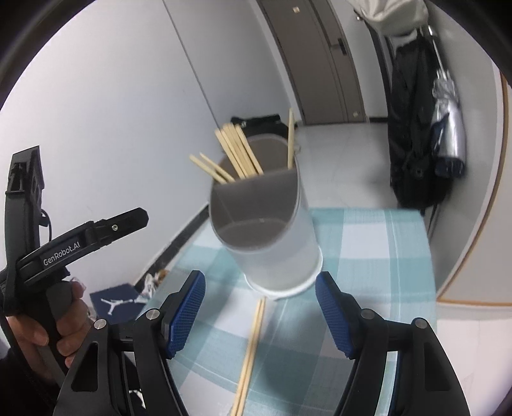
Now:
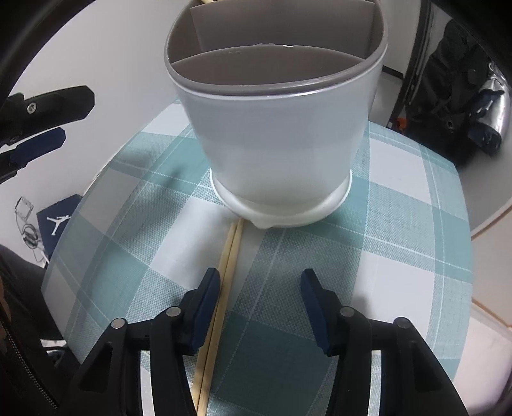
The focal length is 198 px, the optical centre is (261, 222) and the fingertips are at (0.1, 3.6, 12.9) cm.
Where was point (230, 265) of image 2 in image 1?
[259, 320]
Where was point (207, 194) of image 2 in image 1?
[243, 285]
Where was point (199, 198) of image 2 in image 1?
[239, 288]
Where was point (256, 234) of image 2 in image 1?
[272, 303]
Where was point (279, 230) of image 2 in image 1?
[284, 299]
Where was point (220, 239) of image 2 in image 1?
[253, 308]
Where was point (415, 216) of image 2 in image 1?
[373, 271]
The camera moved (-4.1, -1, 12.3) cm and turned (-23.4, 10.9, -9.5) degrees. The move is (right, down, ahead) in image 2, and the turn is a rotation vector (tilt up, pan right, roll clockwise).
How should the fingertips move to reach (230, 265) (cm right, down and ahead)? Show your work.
In image 1: (259, 320)
Lens distortion: too large to triangulate
Depth ≈ 13.0 cm
Right of the camera = (x − centre x) × depth / focal length = (230 − 261) × 13.0 / 198 = -2.0 cm
Down from the camera = (y − centre y) × depth / focal length = (265 − 222) × 13.0 / 198 = 2.8 cm
From the fingertips = (right, down, depth) − fingertips = (-2.0, 2.8, 13.0) − (0.1, 3.6, 12.9) = (-2.1, -0.8, 0.1) cm
Between the fingers? maybe
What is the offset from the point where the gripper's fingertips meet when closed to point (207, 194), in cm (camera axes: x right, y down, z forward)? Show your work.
In image 1: (243, 285)
Lens distortion: small
Without the rotation = (243, 285) rotated by (23.4, -10.9, 9.5) degrees = (202, 196)
Shift in x = 202 − 207 = -5 px, too small to triangulate
Depth ≈ 16.2 cm
Right of the camera ≈ -4.6 cm
Down from the camera ≈ -2.4 cm
From the fingertips = (right, down, depth) − fingertips = (-4.6, -2.4, 16.2) − (0.1, 3.6, 12.9) = (-4.7, -6.0, 3.3) cm
Between the fingers? no
